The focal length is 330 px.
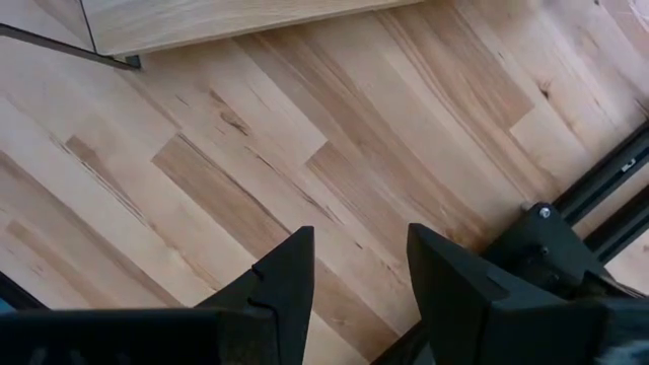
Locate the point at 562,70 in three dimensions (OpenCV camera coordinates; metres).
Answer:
(0.218, -0.106, 0.308)

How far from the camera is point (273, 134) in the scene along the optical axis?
306 millimetres

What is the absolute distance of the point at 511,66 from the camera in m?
0.306

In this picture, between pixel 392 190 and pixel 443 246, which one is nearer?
pixel 443 246

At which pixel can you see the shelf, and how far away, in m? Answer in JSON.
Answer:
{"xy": [203, 20], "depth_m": 0.245}

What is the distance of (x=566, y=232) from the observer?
1.014ft

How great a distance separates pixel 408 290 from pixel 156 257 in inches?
9.99

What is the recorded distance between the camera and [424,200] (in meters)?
0.324

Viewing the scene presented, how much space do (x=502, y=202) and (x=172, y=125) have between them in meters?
0.325

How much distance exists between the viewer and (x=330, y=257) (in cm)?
33.0

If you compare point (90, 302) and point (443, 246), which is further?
point (90, 302)

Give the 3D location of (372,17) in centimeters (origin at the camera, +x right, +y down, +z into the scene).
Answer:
(3.7, -14.7, 29.3)

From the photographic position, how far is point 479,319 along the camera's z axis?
6.3cm

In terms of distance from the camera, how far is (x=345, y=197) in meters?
0.320

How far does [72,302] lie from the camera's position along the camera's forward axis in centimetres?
32.5

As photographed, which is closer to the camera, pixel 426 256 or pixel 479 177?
pixel 426 256

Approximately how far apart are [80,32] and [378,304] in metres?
0.374

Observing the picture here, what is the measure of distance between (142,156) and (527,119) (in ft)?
1.199
